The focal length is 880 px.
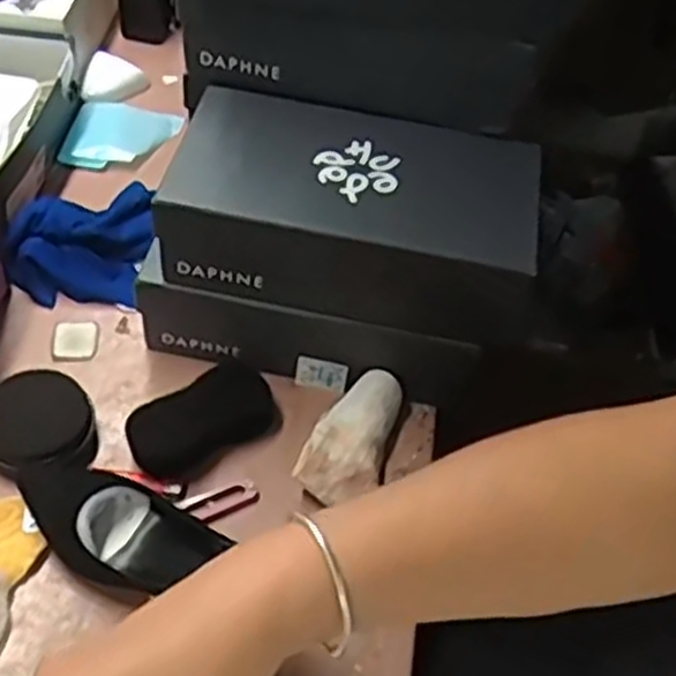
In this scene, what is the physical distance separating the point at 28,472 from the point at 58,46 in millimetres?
488

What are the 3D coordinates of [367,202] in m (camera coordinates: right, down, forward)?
(0.023, -0.107, 0.693)

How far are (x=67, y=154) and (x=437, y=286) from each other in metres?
0.478

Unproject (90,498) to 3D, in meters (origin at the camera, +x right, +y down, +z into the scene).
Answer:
(-0.184, 0.119, 0.653)

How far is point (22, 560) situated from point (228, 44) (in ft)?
1.464

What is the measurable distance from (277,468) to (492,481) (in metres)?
0.426

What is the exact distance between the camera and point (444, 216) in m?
0.687

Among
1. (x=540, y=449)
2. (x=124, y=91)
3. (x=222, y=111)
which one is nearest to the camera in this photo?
(x=540, y=449)

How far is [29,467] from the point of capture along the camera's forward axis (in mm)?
684

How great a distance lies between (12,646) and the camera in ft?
2.098

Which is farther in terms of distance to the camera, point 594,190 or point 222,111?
point 594,190

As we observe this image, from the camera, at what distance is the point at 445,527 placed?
328 millimetres

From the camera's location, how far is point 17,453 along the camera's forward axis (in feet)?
2.252

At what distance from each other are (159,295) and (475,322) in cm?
26.9

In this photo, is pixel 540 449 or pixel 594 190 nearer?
pixel 540 449

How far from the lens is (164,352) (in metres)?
0.805

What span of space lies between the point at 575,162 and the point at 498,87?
89.6 cm

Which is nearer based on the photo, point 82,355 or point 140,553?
point 140,553

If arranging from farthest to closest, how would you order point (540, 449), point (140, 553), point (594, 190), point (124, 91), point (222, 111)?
point (594, 190)
point (124, 91)
point (222, 111)
point (140, 553)
point (540, 449)

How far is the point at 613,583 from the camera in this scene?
36.6cm

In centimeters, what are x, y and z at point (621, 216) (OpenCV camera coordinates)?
(43.6, -18.8, 137.5)

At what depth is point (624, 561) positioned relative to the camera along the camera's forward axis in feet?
1.185

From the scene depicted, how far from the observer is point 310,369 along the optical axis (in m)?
0.791
